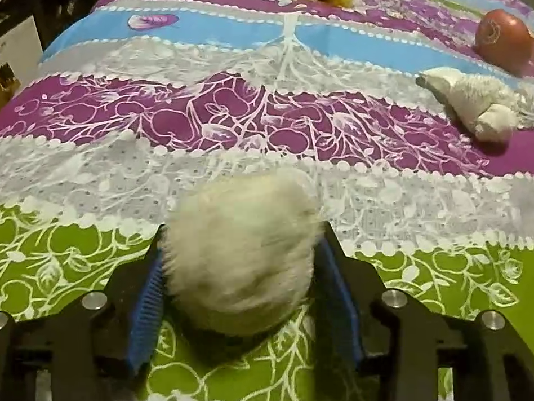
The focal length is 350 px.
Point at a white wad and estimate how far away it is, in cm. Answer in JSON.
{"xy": [240, 252], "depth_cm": 8.9}
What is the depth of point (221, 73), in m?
0.210
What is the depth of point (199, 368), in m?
0.086
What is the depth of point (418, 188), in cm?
15.1
